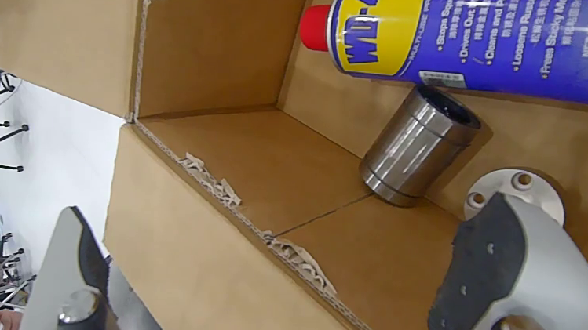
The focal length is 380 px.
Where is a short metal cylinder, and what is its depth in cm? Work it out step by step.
Pixel: (416, 148)
Opposite edges: (370, 191), (457, 101)
Size in pixels = sqrt((457 - 370)^2 + (191 - 101)^2) = 125 px
Physical size ≈ 8.4 cm
Depth = focal length * physical size / size in pixels = 380 * 8.4 / 125 = 25.5 cm
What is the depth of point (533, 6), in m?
0.17
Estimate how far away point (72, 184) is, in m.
2.39
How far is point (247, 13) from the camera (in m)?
0.29
